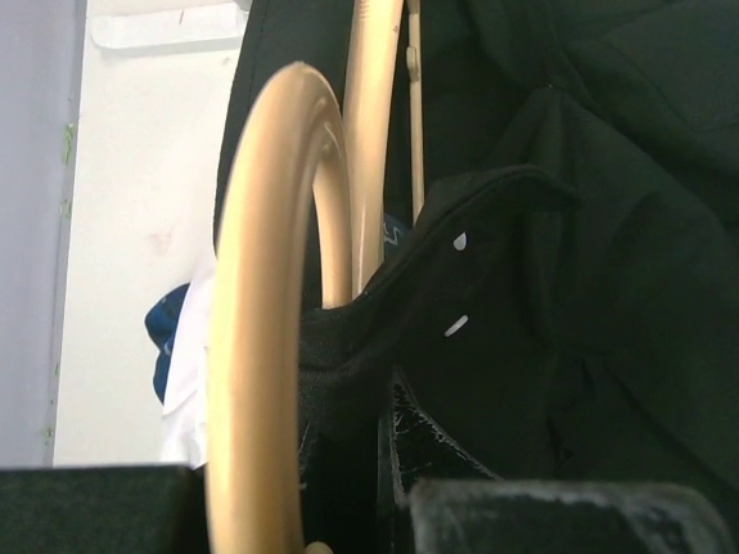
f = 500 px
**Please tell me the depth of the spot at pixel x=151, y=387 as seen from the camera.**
Roughly 46.8 cm.

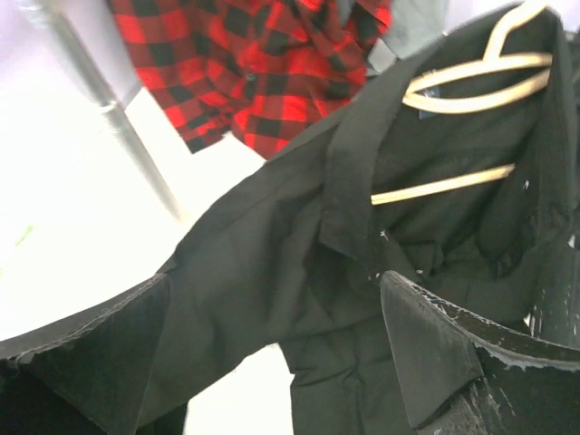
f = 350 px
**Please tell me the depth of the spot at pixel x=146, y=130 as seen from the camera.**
Roughly 61.1 cm.

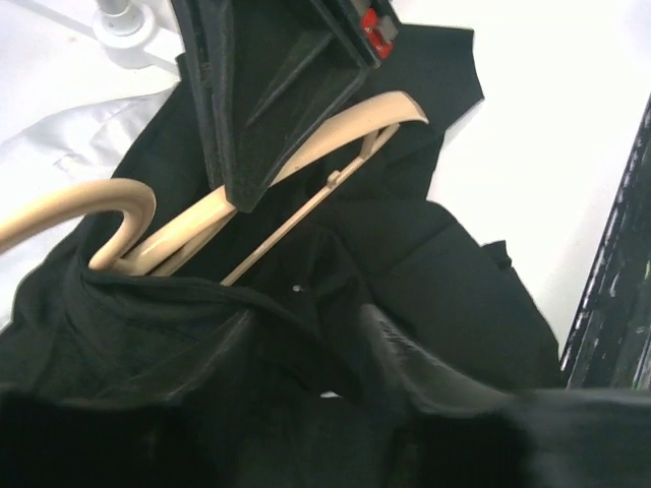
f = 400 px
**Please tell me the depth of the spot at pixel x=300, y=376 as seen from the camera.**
Roughly 22.9 cm.

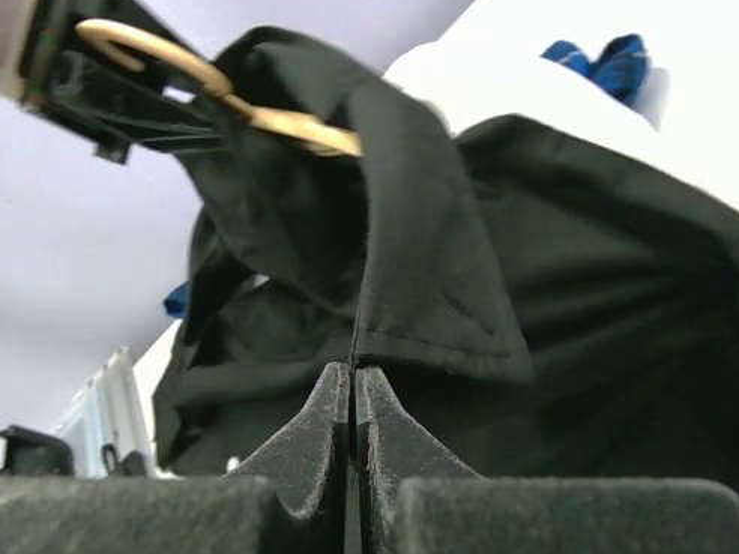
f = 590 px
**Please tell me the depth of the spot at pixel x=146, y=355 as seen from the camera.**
Roughly 72.9 cm.

